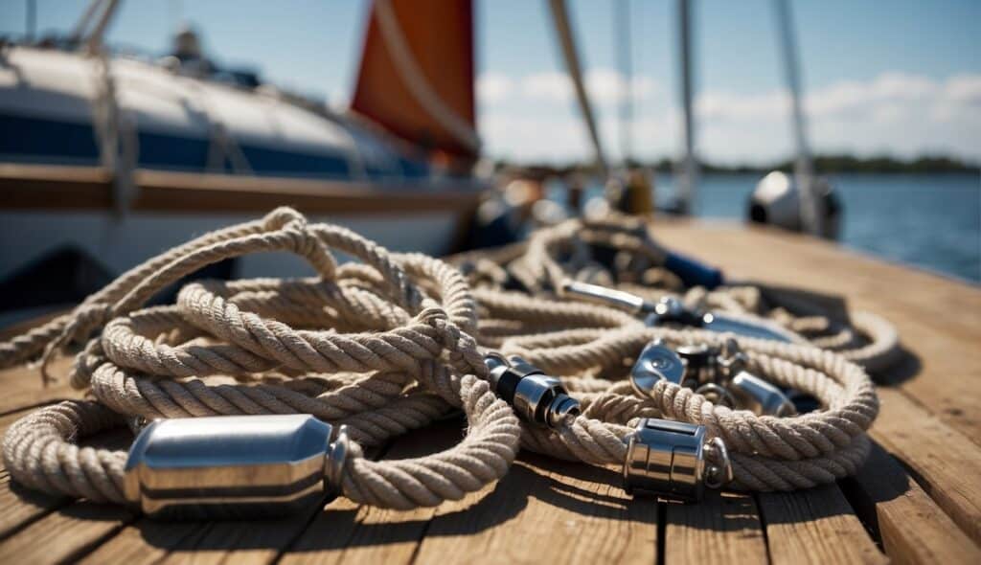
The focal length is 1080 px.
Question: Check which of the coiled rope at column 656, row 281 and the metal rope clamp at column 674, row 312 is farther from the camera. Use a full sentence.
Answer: Comparing the metal rope clamp at column 674, row 312 and the coiled rope at column 656, row 281, the more distant object is the coiled rope.

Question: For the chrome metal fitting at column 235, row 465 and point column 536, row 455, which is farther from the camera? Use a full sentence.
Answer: Ranking the chrome metal fitting at column 235, row 465 and point column 536, row 455 by depth, the farther comes out as point column 536, row 455.

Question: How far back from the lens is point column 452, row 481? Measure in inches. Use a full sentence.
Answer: From the lens, point column 452, row 481 is about 21.9 inches away.

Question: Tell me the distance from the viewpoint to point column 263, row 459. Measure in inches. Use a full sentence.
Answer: The range from the camera to point column 263, row 459 is 21.1 inches.

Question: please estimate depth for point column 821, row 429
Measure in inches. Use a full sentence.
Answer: In camera coordinates, point column 821, row 429 has a depth of 23.9 inches.

